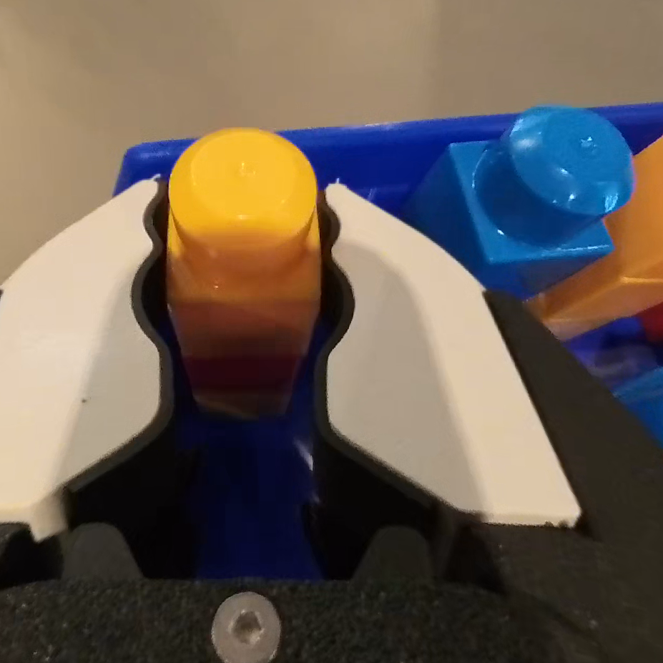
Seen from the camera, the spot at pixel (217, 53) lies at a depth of 0.26 metres.
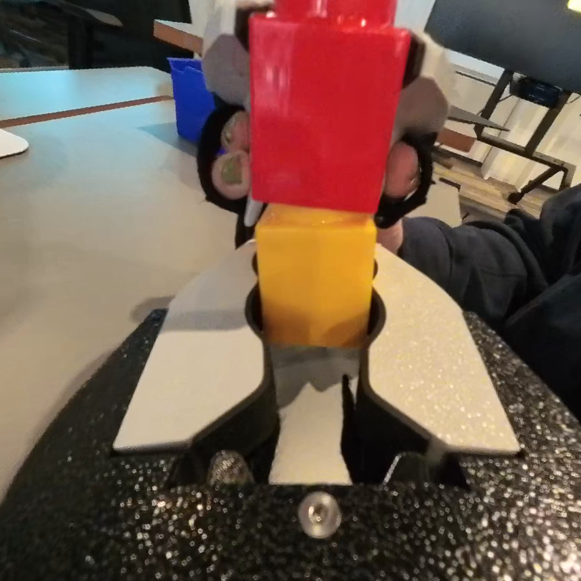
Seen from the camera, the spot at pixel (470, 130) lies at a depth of 0.73 metres.
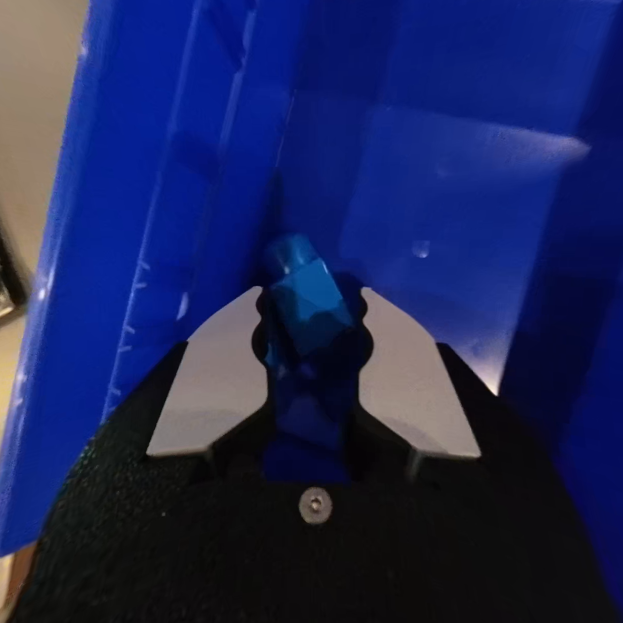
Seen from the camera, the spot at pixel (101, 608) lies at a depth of 0.04 metres.
